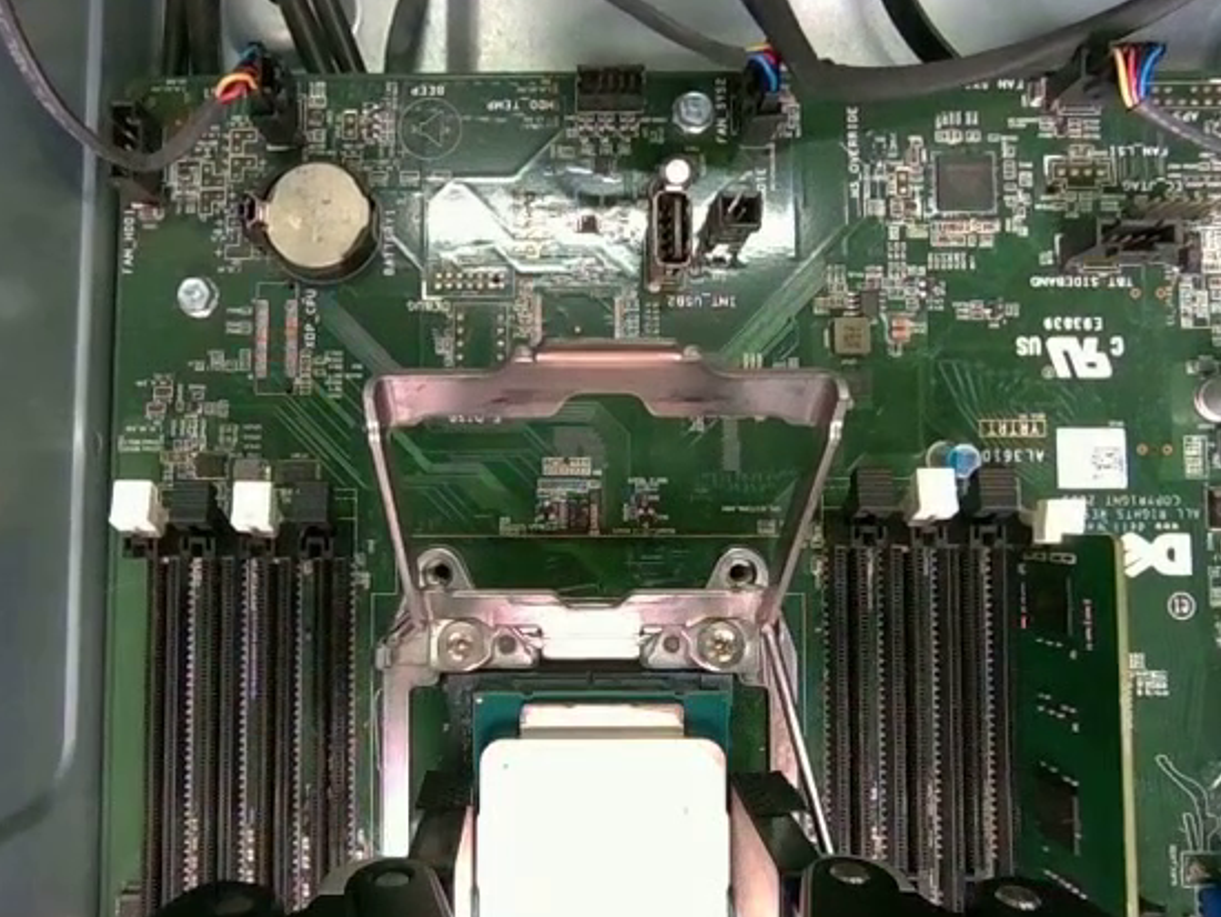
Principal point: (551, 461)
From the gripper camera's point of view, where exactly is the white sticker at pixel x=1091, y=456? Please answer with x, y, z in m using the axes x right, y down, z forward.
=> (0.102, -0.001, 0.163)
